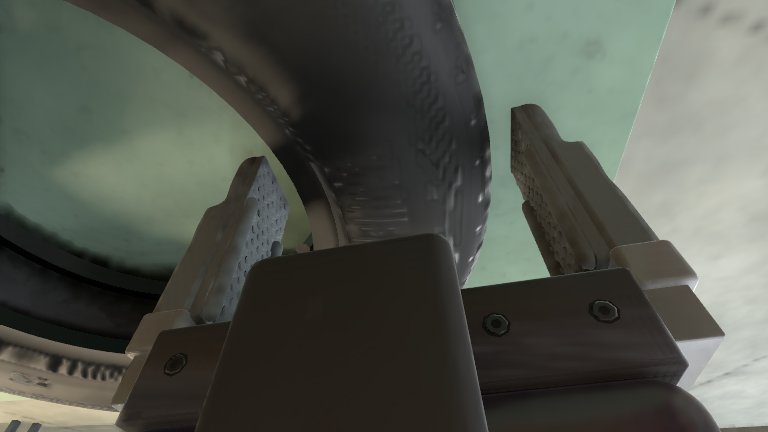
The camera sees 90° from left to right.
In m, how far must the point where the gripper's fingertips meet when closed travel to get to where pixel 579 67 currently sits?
0.11

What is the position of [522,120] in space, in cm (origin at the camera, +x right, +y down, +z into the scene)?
(4.7, -3.3, 13.3)

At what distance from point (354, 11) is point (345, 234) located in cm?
8.4

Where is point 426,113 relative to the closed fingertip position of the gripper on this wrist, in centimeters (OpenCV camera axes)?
(1.1, -1.0, -3.6)

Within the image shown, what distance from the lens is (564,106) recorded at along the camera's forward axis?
0.671 feet

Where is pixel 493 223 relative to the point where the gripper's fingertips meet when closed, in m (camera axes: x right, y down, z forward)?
(0.071, 0.027, 0.103)

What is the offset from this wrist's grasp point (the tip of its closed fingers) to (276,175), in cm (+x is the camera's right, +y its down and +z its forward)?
(-6.7, -0.2, 7.5)

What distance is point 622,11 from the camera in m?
0.17

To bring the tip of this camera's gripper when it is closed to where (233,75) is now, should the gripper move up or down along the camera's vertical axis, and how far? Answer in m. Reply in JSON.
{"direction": "up", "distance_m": 0.021}

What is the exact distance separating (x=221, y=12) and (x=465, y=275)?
138mm

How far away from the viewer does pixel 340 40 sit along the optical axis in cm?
10.5

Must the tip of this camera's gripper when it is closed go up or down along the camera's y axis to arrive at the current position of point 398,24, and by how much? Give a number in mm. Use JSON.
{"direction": "up", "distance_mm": 30}

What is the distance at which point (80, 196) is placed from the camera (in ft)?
0.79

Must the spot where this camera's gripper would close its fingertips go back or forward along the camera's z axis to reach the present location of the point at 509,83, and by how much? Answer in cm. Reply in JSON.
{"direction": "forward", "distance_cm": 3.9}

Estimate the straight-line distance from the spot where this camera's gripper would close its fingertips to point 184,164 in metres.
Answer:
0.14

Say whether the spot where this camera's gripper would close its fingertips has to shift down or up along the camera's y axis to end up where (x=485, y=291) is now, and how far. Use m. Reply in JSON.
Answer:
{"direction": "down", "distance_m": 0.036}

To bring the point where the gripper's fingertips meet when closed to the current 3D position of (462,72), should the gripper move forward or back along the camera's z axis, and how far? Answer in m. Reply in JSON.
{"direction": "back", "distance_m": 0.039}

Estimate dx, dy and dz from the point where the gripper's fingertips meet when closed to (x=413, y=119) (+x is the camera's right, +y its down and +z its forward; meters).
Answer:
(0.007, -0.008, -0.035)

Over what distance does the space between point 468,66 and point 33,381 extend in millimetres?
301

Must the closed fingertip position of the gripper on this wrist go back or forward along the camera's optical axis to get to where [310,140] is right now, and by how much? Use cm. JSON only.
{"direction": "back", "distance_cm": 2.8}
